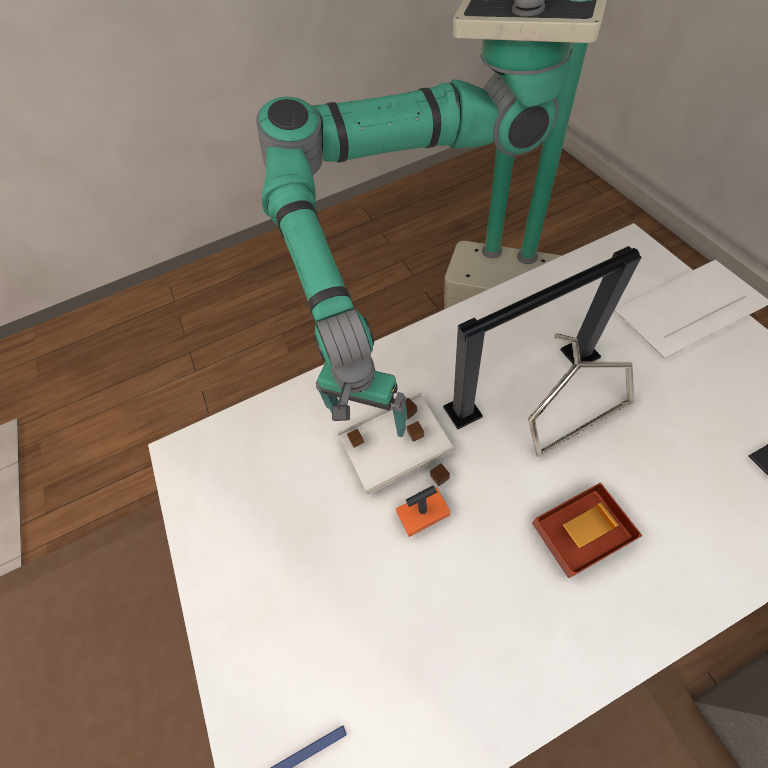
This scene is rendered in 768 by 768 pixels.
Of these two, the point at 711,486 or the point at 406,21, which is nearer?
the point at 711,486

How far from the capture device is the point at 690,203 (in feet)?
7.275

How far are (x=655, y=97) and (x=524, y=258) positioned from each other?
1.243 m

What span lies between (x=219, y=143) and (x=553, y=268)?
1.869 metres

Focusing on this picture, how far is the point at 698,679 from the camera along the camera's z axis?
1367mm

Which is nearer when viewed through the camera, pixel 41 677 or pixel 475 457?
pixel 475 457

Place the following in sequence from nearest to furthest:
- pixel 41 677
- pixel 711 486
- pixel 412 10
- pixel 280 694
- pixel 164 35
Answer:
pixel 280 694
pixel 711 486
pixel 41 677
pixel 164 35
pixel 412 10

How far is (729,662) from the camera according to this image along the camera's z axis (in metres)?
1.380

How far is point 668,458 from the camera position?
0.964m

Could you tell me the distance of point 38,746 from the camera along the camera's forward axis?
143.2 cm

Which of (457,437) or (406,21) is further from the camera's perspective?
(406,21)

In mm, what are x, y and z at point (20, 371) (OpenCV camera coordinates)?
(-1872, -64, 2291)

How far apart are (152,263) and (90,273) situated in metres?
0.319

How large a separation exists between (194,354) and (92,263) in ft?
2.786

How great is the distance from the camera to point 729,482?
92.6 cm

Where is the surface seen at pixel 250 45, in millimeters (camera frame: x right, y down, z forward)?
(-601, -1523, 2001)

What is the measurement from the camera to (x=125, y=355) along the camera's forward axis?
2272 mm

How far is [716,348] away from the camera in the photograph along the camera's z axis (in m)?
1.088

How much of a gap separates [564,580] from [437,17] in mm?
2638

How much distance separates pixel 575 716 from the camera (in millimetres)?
758

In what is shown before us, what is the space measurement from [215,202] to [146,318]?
745mm

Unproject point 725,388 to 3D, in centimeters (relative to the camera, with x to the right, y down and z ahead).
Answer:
(79.3, 1.0, 103.3)

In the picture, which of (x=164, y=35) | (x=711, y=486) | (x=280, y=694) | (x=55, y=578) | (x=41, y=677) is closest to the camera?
(x=280, y=694)
